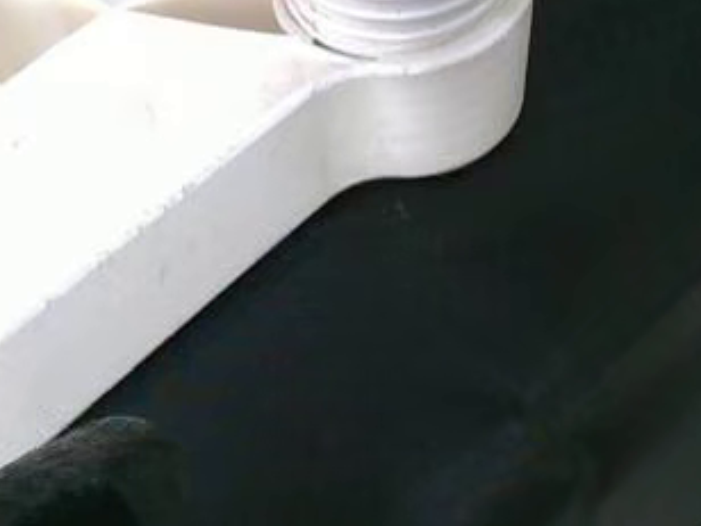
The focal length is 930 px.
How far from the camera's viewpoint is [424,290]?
0.237m

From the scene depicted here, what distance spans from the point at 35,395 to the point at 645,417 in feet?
0.473

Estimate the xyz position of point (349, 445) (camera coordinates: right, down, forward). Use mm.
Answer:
(0, 44, 221)

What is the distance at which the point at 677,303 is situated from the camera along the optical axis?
0.749 feet

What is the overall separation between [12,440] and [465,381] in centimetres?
10.8

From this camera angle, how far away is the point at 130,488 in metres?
0.086

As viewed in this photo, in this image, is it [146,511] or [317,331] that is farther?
[317,331]

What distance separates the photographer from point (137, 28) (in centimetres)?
24.6

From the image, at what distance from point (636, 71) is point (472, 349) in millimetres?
99

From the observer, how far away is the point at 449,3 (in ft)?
0.695

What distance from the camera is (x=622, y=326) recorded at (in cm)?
22.6

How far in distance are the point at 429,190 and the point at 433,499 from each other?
84 mm

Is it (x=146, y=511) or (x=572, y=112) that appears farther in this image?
(x=572, y=112)

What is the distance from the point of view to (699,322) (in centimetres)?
22.6

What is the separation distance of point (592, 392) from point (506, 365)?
0.072 feet

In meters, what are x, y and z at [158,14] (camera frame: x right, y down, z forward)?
(-0.050, -0.064, 0.250)

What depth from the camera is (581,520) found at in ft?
0.697

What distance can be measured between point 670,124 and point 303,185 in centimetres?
10.3

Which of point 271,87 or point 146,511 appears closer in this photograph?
point 146,511

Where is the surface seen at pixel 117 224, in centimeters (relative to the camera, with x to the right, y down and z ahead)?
(-5.3, -0.9, 21.9)

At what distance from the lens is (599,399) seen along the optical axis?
0.220m
